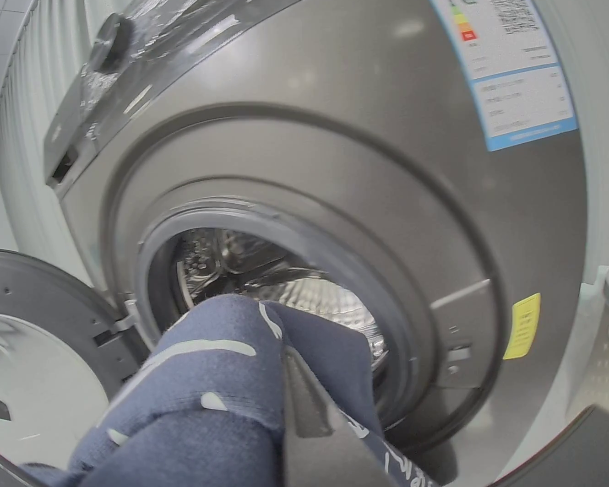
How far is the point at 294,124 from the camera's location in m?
0.13

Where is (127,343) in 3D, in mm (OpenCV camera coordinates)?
(-243, 149, 268)

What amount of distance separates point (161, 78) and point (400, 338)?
26.1 cm

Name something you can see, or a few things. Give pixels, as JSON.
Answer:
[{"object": "cloth", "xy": [215, 408]}]

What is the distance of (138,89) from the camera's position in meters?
0.14

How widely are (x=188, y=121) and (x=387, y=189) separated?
144 millimetres

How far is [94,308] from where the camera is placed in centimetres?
23.9

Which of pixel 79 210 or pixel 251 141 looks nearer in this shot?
pixel 251 141

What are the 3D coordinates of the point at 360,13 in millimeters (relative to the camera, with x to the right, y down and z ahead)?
(35, -118, 92)

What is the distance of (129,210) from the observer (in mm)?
211

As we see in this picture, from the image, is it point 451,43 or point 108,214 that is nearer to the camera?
point 451,43

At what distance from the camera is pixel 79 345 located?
0.22m

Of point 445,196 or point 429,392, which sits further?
point 429,392

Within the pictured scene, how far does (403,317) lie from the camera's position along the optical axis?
0.16 metres

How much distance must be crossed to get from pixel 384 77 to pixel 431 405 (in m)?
0.26

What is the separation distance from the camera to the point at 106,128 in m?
0.16

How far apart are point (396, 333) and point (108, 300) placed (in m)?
0.38

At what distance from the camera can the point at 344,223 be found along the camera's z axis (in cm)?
15.4
